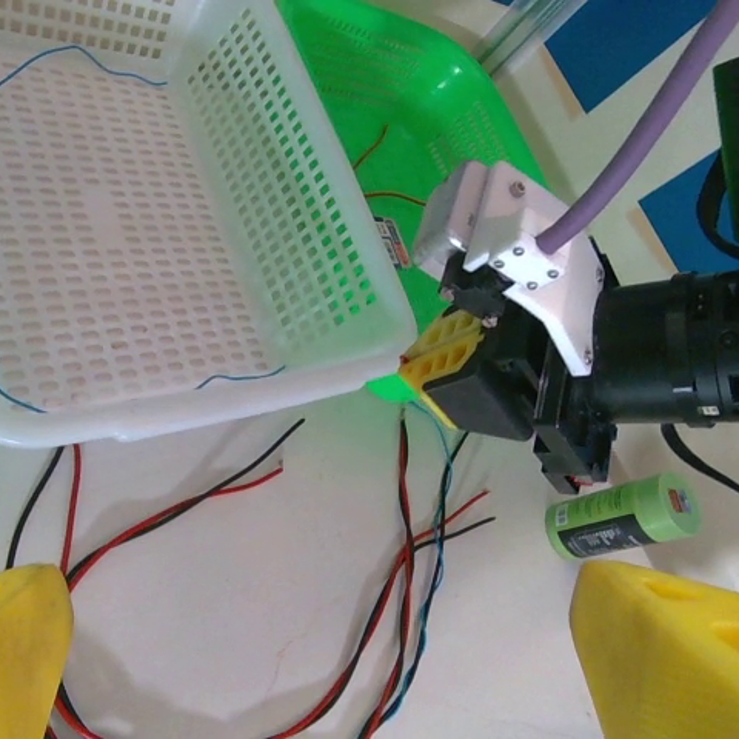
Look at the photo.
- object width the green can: 5 cm
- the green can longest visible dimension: 12 cm
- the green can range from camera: 45 cm
